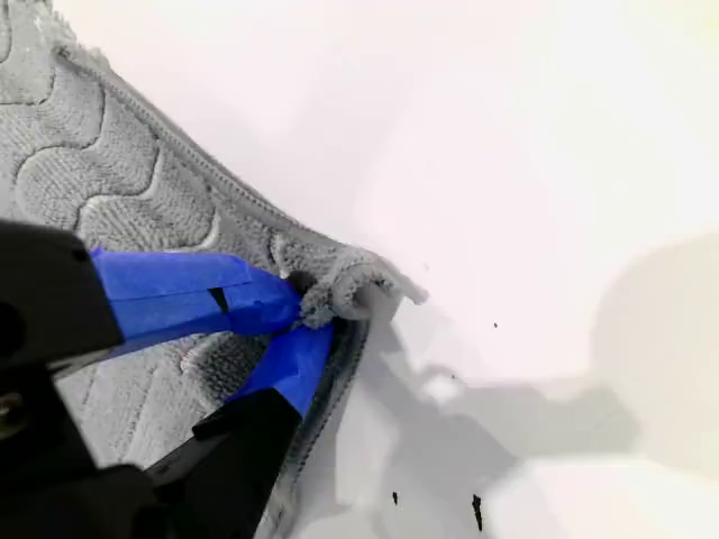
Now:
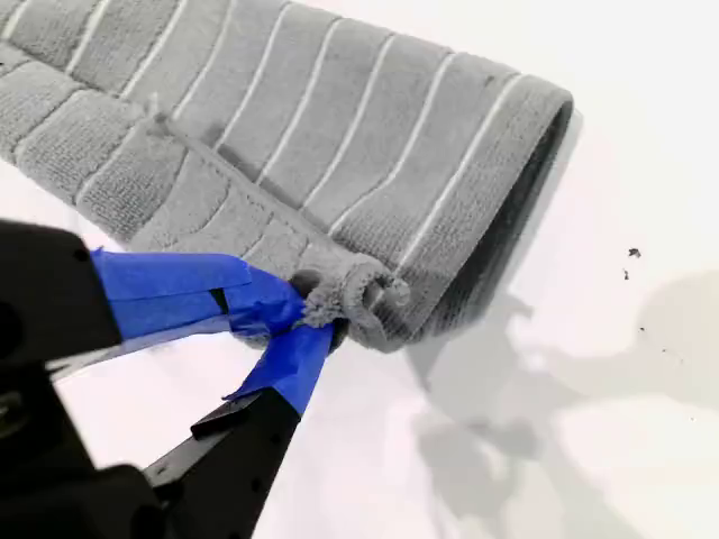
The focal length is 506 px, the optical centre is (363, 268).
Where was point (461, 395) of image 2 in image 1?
out of view
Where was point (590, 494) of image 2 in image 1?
out of view
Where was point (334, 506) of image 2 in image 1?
out of view
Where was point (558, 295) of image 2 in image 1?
out of view
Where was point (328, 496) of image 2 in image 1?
out of view
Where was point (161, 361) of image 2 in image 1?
out of view
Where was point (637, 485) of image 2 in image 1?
out of view
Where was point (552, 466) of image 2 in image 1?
out of view
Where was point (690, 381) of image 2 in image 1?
out of view
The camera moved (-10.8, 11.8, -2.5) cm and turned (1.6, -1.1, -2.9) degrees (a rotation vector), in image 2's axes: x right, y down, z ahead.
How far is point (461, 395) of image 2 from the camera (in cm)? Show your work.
Match in image 1: out of view, so can't triangulate
Depth ≈ 20.5 cm
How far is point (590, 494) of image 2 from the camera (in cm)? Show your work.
Match in image 1: out of view, so can't triangulate
Depth ≈ 18.9 cm
